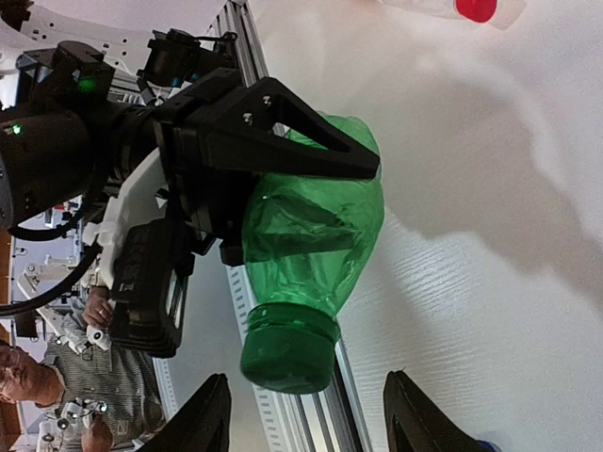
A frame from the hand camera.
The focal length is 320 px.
In the camera view, does sliding the bottle at (311, 228) away from the round red plastic cap at (480, 13) mean moving it right or left? Format: JSON
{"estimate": "left"}
Does the round red plastic cap at (480, 13) come after or before the image centre in a right-to-left scan? Format: JSON
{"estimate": "before"}
Suppose the lens is sharp at the distance of the round red plastic cap at (480, 13). Is the green cap at (287, 358) blurry from being in front of the focus or behind the focus? Format: JSON
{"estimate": "in front of the focus"}
Would a stick that only spans the distance from the camera to the round red plastic cap at (480, 13) be long enough to touch the green cap at (287, 358) from the camera? Format: JSON
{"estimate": "yes"}
